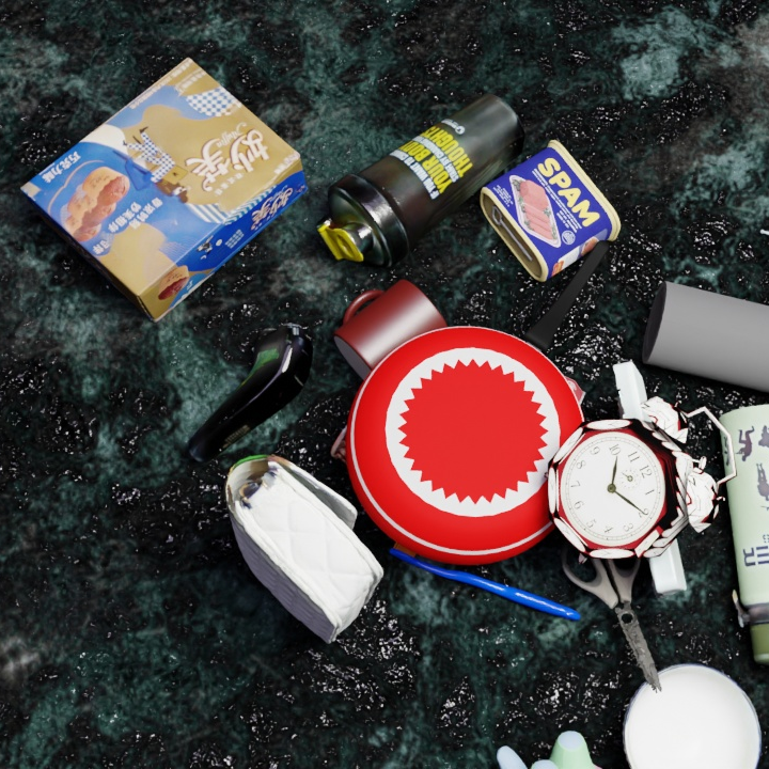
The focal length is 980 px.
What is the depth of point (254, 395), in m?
0.873
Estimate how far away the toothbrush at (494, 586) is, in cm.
88.7
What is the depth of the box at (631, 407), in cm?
87.0
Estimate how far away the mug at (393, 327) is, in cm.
92.3
